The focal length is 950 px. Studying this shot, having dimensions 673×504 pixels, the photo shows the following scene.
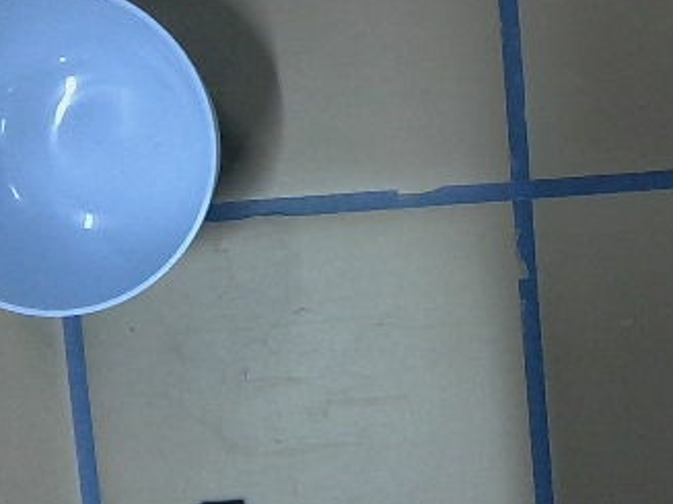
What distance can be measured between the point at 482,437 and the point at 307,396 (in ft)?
0.312

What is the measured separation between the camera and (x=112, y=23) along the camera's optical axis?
454 mm

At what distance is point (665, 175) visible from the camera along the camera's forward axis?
47.7 centimetres

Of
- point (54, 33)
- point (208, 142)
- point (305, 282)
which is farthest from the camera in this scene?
point (305, 282)

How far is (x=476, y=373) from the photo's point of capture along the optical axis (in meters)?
0.505

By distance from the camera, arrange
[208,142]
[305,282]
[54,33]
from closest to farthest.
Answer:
[208,142]
[54,33]
[305,282]

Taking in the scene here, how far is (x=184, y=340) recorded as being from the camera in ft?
1.716

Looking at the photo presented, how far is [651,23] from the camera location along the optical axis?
1.528 feet

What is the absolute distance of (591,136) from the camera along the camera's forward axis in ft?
1.570

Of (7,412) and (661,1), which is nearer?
(661,1)

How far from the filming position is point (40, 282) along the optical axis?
0.476 meters

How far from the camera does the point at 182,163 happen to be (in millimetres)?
497

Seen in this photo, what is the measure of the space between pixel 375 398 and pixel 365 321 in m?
0.041

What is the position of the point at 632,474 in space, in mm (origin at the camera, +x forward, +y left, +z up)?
(502, -157, -118)

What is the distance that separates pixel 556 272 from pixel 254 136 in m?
0.173

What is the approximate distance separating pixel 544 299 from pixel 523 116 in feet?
0.317

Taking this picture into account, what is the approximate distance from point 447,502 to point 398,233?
0.482 feet

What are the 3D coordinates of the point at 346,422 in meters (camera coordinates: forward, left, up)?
(0.519, -0.006, -0.090)

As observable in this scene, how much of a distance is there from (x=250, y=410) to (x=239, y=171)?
0.416 feet

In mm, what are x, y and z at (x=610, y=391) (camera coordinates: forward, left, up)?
(497, -144, -74)

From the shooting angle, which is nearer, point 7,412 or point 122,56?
point 122,56

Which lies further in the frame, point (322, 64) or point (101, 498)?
point (101, 498)

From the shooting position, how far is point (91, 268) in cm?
49.0
